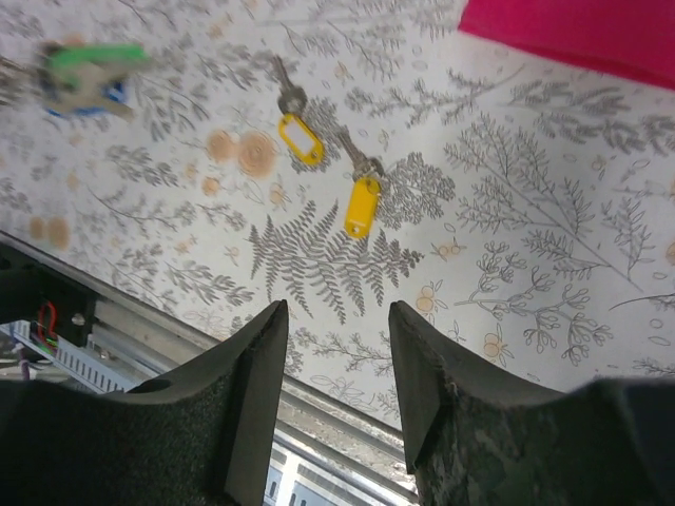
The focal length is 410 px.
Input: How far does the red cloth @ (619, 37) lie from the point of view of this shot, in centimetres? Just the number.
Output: 23.4
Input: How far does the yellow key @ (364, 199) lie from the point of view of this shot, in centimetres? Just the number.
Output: 32.4
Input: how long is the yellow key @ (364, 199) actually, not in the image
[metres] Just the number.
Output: 0.049
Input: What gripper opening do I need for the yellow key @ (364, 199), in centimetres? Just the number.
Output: 2.1
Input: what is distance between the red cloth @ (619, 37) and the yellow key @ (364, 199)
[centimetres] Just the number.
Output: 18.6
